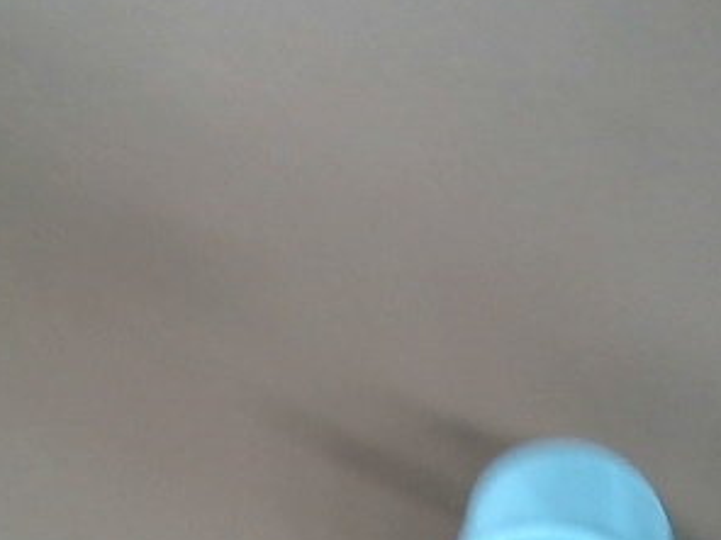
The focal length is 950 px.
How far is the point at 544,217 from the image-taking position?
15.07 inches

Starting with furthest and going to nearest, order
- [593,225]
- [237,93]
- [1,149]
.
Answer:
[1,149] > [237,93] > [593,225]

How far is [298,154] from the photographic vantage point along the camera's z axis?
401 millimetres

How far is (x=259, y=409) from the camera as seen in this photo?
1.384ft

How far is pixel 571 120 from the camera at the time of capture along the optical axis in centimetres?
37.5

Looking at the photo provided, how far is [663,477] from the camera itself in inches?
15.21

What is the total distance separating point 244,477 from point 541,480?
13.9cm

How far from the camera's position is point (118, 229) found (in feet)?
1.395

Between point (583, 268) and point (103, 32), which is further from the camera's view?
point (103, 32)

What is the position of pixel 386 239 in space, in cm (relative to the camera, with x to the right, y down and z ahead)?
(1.0, -1.2, 39.8)

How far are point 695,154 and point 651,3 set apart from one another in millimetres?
58

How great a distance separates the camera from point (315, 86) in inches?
15.58

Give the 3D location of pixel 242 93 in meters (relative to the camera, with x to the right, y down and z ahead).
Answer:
(-0.051, -0.075, 0.403)

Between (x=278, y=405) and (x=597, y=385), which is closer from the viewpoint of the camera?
(x=597, y=385)

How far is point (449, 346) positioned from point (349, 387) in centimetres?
4.8

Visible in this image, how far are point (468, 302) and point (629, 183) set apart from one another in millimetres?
77

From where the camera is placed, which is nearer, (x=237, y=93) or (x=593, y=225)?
(x=593, y=225)

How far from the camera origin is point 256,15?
0.397 meters

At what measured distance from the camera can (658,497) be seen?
38.8 cm

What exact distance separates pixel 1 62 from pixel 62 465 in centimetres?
19.6

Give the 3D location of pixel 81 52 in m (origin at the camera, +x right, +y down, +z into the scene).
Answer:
(-0.125, -0.097, 0.417)

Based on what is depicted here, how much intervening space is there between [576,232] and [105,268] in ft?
0.682

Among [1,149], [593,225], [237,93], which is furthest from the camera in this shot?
[1,149]
